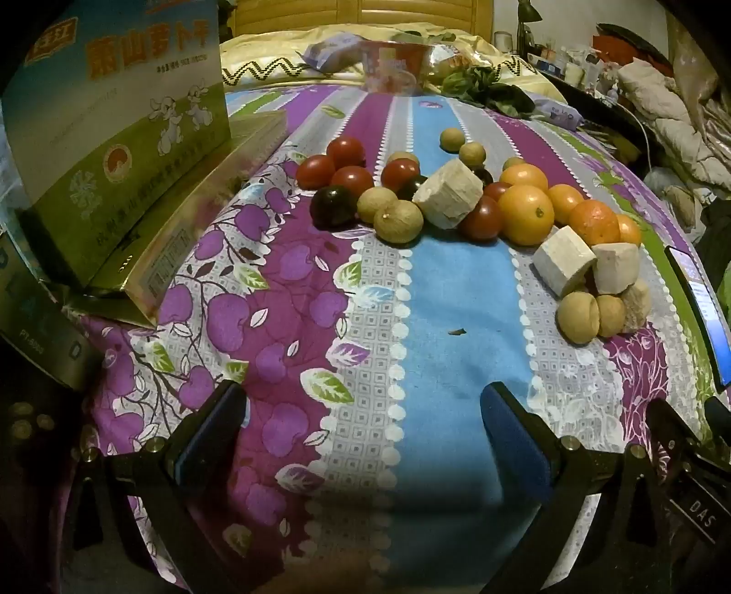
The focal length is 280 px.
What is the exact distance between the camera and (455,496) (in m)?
0.079

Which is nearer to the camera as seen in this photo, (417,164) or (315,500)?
(315,500)

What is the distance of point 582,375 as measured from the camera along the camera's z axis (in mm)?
102

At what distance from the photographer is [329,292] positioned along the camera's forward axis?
12.7 centimetres

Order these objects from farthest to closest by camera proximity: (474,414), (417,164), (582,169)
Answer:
(582,169)
(417,164)
(474,414)

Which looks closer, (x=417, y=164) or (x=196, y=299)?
(x=196, y=299)

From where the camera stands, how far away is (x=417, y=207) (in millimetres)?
136

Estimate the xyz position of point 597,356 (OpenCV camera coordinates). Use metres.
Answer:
(0.121, 0.027, 0.107)

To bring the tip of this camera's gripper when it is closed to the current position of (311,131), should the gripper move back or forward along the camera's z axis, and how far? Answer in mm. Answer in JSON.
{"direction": "forward", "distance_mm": 100}

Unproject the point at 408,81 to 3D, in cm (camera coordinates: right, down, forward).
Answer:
(7.2, -36.8, 35.2)

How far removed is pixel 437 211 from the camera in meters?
0.132

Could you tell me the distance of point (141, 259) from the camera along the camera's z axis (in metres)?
0.096

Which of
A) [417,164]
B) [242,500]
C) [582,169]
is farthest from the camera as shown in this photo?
[582,169]

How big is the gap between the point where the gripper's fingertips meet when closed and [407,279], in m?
0.051

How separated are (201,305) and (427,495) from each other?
118 millimetres

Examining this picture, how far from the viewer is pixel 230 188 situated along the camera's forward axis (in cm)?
16.3

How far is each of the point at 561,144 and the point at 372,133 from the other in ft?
0.882

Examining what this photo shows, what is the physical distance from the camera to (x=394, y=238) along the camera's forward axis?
0.139 m

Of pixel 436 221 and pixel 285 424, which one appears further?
pixel 436 221

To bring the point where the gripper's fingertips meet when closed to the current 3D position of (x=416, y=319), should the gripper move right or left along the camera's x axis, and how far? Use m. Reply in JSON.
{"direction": "right", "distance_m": 0.023}

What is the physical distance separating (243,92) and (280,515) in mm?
663

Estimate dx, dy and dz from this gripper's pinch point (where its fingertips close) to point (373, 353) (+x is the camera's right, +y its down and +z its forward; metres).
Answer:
(0.004, -0.015, -0.019)

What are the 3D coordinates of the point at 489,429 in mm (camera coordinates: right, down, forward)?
(47, 47, 91)

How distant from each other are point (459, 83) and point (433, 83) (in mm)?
82

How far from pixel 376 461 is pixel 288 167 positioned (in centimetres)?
18.4

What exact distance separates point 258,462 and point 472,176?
0.523 feet

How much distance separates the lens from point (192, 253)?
121mm
